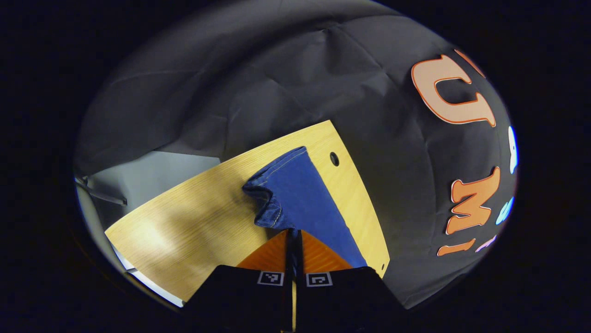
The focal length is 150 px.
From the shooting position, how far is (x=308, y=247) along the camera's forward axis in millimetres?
104

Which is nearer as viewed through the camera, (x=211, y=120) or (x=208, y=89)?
(x=208, y=89)

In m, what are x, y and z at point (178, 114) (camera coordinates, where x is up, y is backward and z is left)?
(0.276, -0.459, 0.512)

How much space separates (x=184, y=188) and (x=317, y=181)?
33.7 centimetres

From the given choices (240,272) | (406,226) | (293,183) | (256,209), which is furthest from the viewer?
(406,226)

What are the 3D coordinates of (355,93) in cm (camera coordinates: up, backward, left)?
(34.0, -47.3, -23.7)

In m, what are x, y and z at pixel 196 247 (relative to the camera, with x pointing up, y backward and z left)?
(-0.145, -0.171, 0.162)

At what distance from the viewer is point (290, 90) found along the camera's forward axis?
549 mm

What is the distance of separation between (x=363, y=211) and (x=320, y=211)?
1.038 ft

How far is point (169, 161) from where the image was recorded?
78.0 cm

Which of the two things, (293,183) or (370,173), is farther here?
(370,173)

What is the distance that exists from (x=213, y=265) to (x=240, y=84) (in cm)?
68.8

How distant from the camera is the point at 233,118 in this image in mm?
660

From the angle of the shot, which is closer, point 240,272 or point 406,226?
point 240,272

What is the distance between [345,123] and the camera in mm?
585

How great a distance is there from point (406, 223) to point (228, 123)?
1.100 meters

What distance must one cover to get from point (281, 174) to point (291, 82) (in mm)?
461

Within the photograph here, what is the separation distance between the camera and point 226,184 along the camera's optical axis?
25.0 cm

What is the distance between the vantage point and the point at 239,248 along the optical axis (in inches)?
8.73

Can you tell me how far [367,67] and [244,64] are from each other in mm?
457

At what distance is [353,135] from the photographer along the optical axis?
58.7 cm

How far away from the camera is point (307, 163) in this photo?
16.25 inches

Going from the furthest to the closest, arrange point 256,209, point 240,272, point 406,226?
1. point 406,226
2. point 256,209
3. point 240,272
